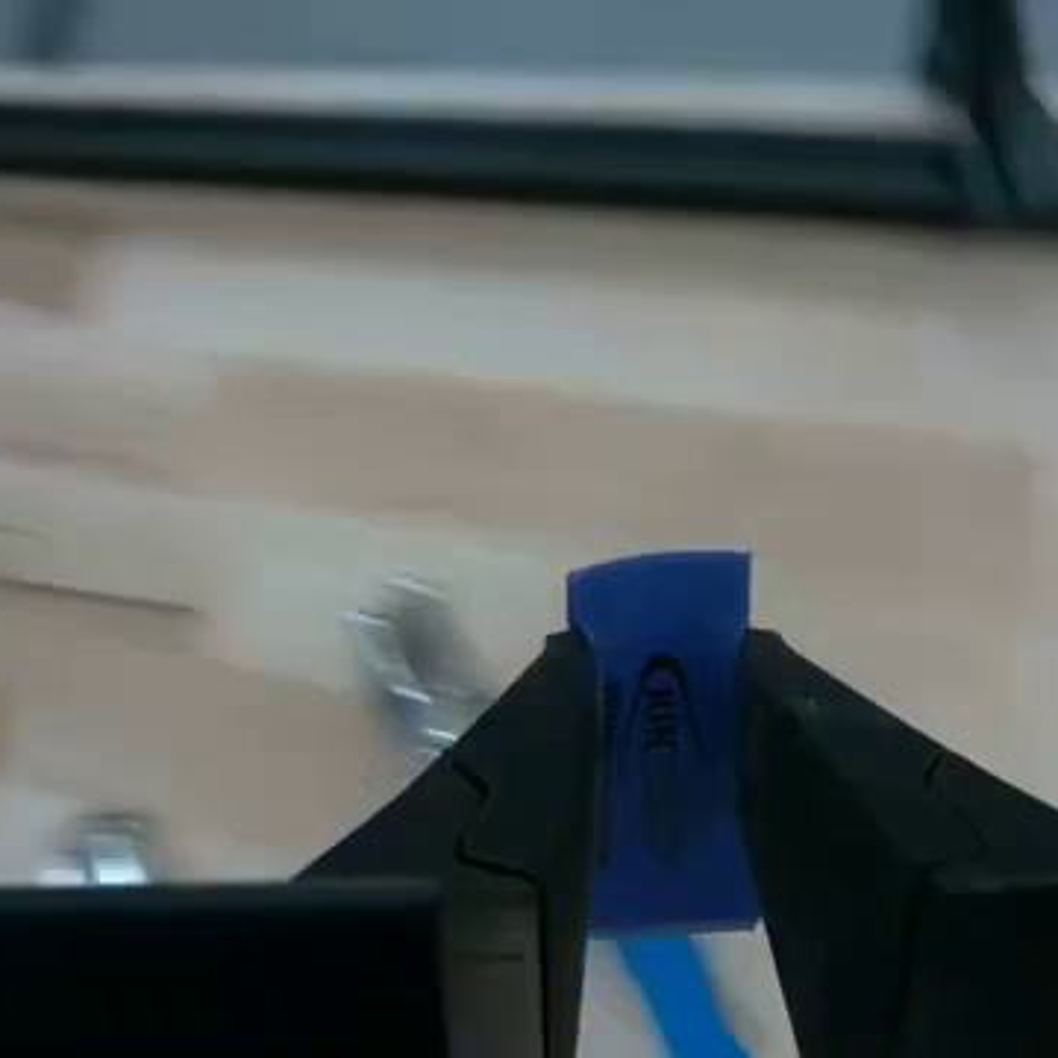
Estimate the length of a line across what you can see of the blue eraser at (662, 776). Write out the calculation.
Real size ≈ 3.9 cm
Edges: (657, 556), (667, 930)
Size in the image = √((667 - 657)² + (930 - 556)²) = 374 px
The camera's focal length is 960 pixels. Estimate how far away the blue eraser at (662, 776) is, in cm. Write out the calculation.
Depth = focal length × real size / size in the image = 960 × 3.9 / 374 = 10.0 cm
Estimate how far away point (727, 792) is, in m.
0.101
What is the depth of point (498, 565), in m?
0.252
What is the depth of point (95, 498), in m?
0.290
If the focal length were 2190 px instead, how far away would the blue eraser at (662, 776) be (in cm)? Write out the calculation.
Depth = focal length × real size / size in the image = 2190 × 3.9 / 374 = 22.8 cm
